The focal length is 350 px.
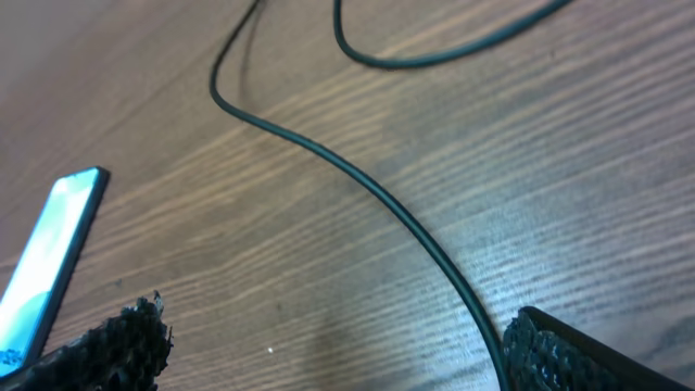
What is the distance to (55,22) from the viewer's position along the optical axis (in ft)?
1.660

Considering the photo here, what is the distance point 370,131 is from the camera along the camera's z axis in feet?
0.582

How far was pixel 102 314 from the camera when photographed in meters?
0.222

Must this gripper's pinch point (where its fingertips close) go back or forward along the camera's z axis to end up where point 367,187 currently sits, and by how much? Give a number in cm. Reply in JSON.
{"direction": "forward", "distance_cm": 4.7}

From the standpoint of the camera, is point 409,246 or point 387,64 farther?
point 387,64

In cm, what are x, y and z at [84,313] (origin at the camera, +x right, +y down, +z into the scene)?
(-17.3, 7.9, 23.2)

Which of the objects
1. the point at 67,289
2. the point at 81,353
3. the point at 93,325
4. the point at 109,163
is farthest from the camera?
the point at 109,163

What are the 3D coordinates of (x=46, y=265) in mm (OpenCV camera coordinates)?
(-226, 54, 264)

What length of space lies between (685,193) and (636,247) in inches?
0.87

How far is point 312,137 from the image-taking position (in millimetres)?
196

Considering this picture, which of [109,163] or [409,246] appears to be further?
[109,163]

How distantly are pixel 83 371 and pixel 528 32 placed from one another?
0.631 ft

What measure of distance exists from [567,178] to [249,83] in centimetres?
20.5

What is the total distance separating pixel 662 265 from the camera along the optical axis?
0.104 meters

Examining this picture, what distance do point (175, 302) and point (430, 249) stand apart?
146 mm

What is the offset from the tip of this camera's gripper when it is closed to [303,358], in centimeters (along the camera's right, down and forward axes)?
(-1.7, 3.4, 5.1)

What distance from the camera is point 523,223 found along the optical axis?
0.416ft

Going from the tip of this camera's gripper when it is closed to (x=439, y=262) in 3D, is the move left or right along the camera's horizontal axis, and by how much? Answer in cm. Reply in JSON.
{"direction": "right", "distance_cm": 3.6}

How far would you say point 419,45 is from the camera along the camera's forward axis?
0.609ft

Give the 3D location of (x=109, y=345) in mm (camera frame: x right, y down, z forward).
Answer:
(-47, 31, 70)

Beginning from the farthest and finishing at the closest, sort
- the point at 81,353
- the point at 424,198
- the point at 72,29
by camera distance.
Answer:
the point at 72,29 > the point at 424,198 > the point at 81,353

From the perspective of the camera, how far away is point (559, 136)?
5.23 inches

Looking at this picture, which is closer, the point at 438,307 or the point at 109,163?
the point at 438,307

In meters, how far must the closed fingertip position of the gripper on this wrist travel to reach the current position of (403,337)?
0.046

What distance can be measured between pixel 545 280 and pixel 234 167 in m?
0.175

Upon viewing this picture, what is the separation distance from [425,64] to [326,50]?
2.86 inches

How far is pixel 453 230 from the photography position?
0.452 feet
